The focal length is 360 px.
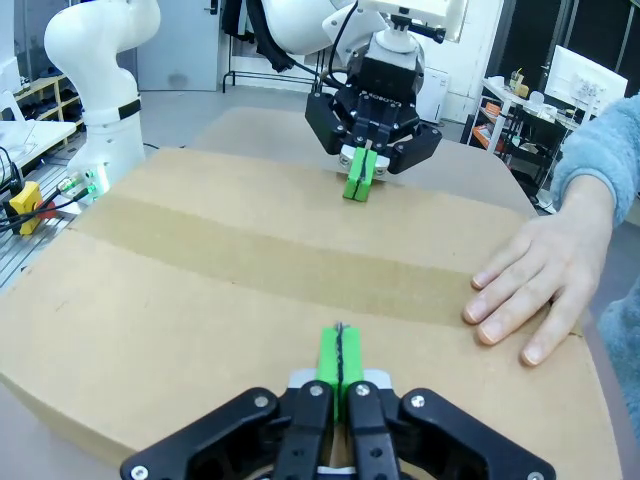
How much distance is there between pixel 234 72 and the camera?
3.64 metres

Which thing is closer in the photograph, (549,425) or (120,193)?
(549,425)

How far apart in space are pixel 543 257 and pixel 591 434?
0.399 ft

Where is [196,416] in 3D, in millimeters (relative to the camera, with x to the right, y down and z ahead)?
(-48, 65, 121)

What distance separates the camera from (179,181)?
250 millimetres

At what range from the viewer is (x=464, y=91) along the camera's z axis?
361.1cm

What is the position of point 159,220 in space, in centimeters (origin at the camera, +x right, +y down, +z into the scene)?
(-10.3, -1.8, 21.1)

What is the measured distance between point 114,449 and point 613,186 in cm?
41.1

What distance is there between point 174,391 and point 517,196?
60.4 centimetres

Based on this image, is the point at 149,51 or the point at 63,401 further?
the point at 149,51

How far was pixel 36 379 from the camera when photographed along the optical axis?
0.373 feet

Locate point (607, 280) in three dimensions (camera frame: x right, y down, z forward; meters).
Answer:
(2.012, 0.228, 1.925)

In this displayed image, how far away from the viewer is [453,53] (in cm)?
337.8

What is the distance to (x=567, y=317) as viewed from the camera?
0.575 feet

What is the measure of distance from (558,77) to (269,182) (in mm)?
2848

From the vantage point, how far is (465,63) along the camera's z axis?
3423 mm

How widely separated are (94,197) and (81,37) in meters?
0.32

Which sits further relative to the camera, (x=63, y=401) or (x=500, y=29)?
(x=500, y=29)

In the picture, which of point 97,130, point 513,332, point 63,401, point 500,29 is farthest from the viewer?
point 500,29

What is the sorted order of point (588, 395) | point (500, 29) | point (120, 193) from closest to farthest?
point (588, 395) → point (120, 193) → point (500, 29)

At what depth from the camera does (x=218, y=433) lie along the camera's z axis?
0.259 ft

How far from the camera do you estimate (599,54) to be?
2.79 meters

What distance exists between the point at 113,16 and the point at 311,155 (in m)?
0.41
